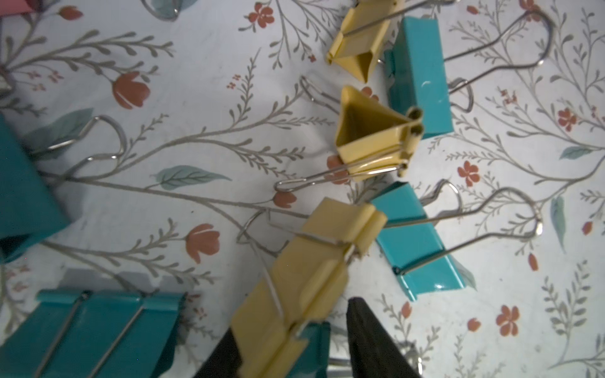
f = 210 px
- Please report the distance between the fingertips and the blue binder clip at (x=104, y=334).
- 74mm in a straight line.
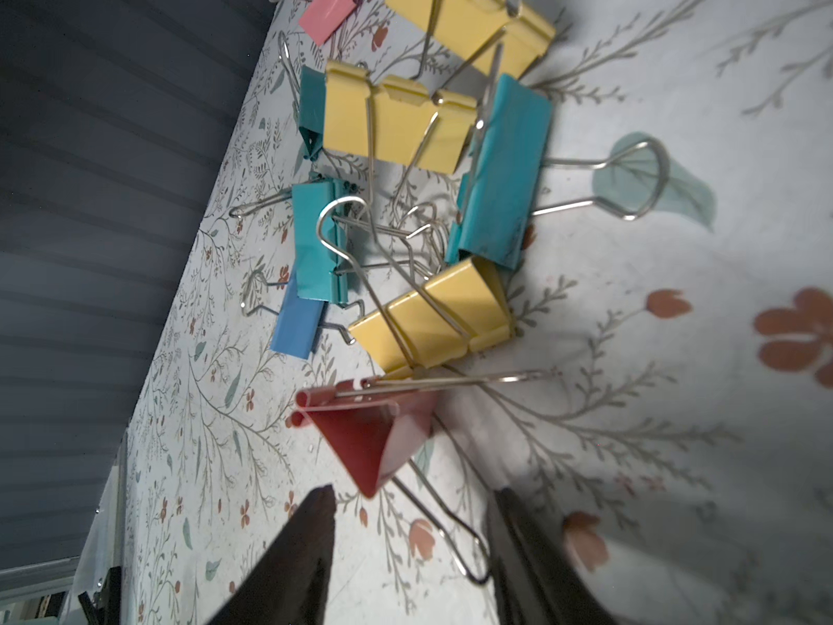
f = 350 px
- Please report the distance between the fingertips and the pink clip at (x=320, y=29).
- 288mm in a straight line.
